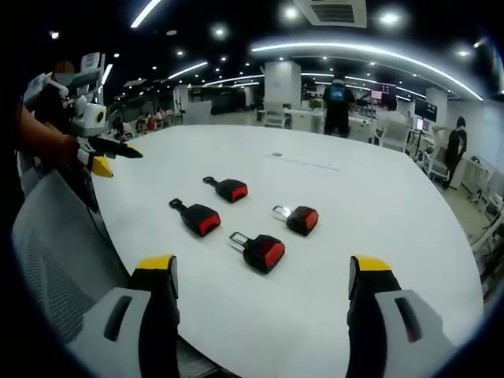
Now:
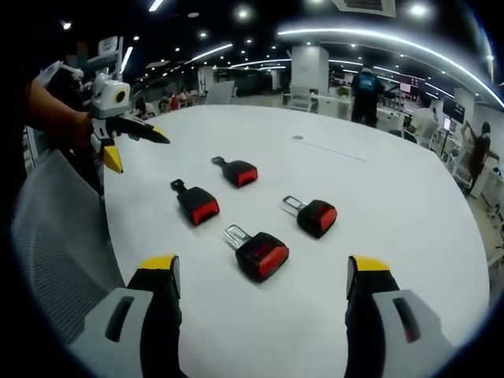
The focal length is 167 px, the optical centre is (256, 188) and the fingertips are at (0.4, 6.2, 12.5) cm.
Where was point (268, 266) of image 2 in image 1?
[271, 259]
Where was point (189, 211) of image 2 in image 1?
[195, 224]
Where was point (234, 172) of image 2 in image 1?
[227, 189]
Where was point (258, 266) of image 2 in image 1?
[264, 259]
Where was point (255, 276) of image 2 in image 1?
[262, 268]
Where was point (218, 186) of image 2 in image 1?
[214, 202]
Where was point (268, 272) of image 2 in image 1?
[272, 265]
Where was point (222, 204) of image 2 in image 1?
[221, 217]
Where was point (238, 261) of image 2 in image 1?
[245, 260]
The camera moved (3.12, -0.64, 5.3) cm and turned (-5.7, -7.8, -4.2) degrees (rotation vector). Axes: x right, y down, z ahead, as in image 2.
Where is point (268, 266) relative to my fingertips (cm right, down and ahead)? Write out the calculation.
In image 1: (271, 259)
Lens distortion: small
Corrected for the turn = (271, 259) rotated by (5.7, 7.8, 4.2) degrees = (289, 243)
Parallax in y = 243 − 266 = -23 px
Pixels from centre = 243 − 188 = 55 px
Depth = (focal length × move down − pixels from centre × move ahead) / parallax = (167 × (-0.64) − 55 × 5.3) / (-23) = (-106.88 − 291.5) / (-23) = -398.38 / (-23) = 17.3 cm
Right of the camera ≈ 1.3 cm
Down from the camera ≈ 8.8 cm
From the fingertips = (right, down, depth) − fingertips = (1.3, 8.8, 17.3) − (0.4, 6.2, 12.5) = (0.9, 2.6, 4.8) cm
Between the fingers? no
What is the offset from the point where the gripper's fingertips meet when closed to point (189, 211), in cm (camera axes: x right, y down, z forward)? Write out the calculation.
In image 1: (195, 224)
Lens distortion: small
Corrected for the turn = (195, 224) rotated by (5.7, 7.8, 4.2) degrees = (219, 202)
Parallax in x = 219 − 189 = 30 px
Pixels from centre = 219 − 256 = -37 px
Depth = (focal length × move right − pixels from centre × move ahead) / parallax = (167 × 3.12 − (-37) × 5.3) / 30 = (521.04 − (-196.1)) / 30 = 717.14 / 30 = 23.9 cm
Right of the camera ≈ -10.2 cm
Down from the camera ≈ 3.6 cm
From the fingertips = (right, down, depth) − fingertips = (-10.2, 3.6, 23.9) − (0.4, 6.2, 12.5) = (-10.6, -2.6, 11.4) cm
Between the fingers? no
